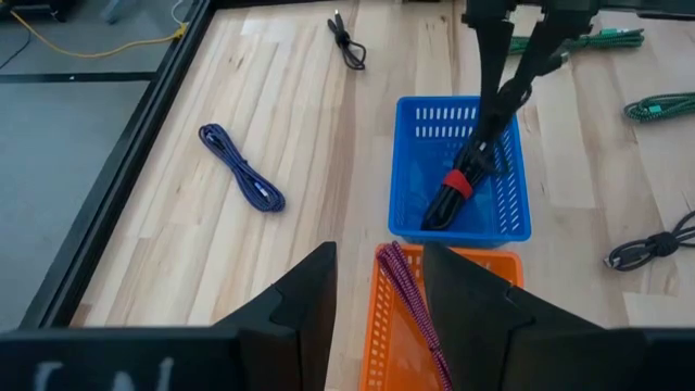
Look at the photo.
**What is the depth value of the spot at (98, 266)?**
approximately 39.0 cm

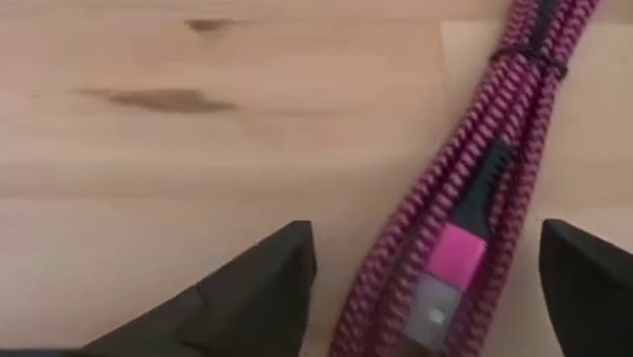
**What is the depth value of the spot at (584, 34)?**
approximately 11.9 cm

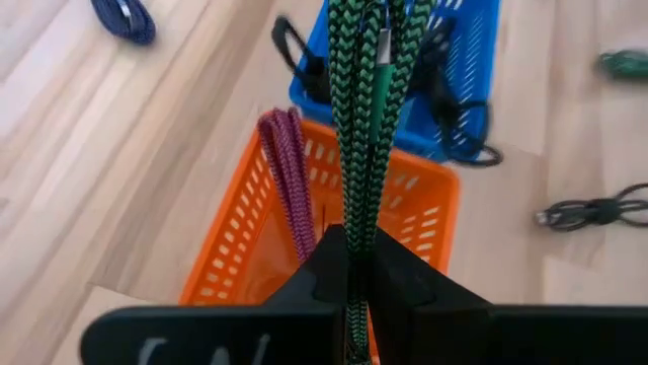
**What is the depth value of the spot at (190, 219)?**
approximately 20.8 cm

